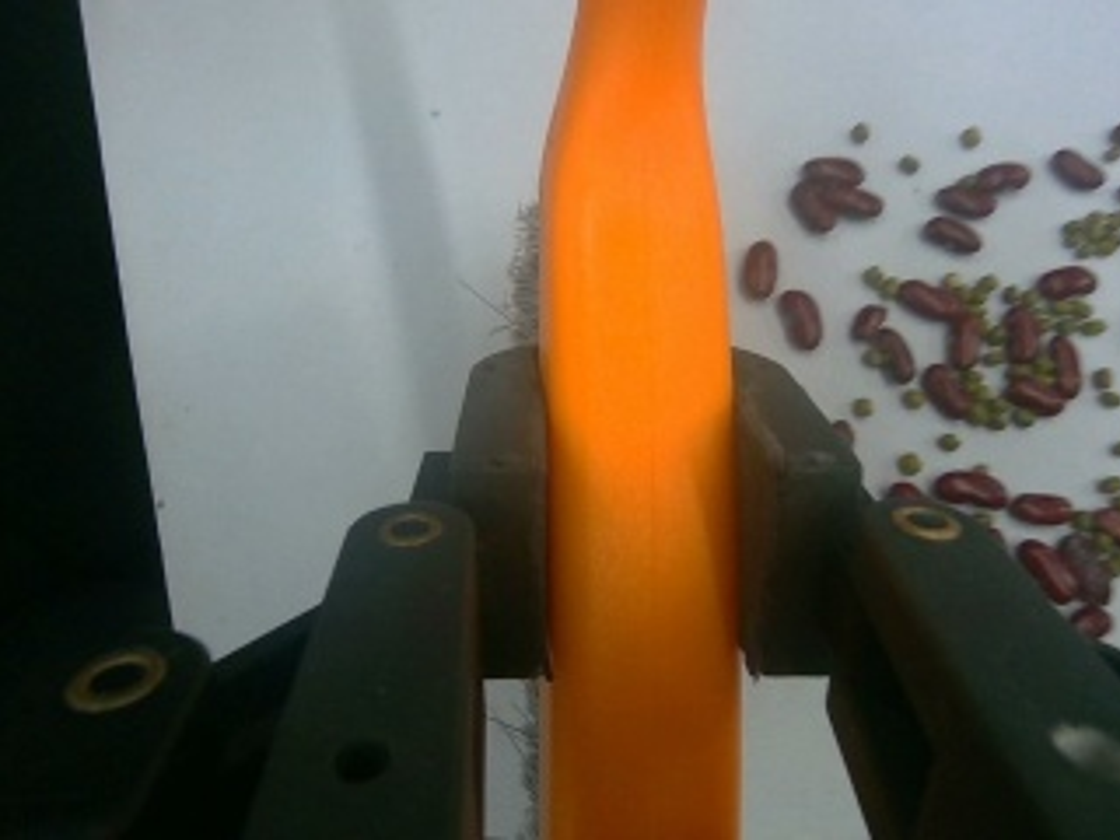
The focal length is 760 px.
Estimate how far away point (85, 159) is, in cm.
22.4
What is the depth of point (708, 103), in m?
0.212
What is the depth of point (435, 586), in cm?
6.7
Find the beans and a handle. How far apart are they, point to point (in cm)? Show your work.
Beans: pixel (1072, 362), depth ≈ 19.2 cm
Handle: pixel (638, 435), depth ≈ 8.7 cm
Offset across the image ≈ 12.2 cm
Depth offset = 19.2 - 8.7 = 10.5 cm
Straight-line distance = √(offset across the image² + depth offset²) = √(12.2² + 10.5²) = 16.1 cm
